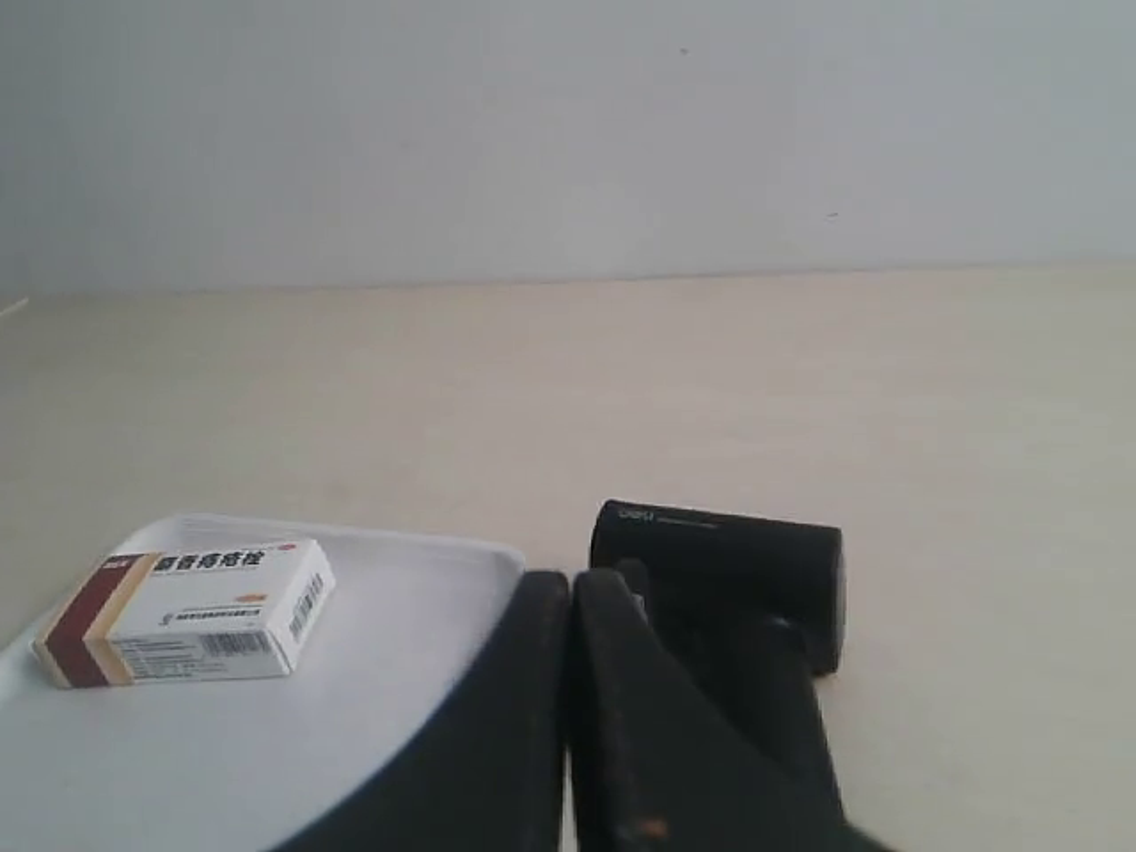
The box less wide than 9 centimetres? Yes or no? yes
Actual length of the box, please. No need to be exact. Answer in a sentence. The estimate for the length of the box is 13 centimetres.
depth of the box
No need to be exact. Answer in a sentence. The box is at a depth of 40 centimetres.
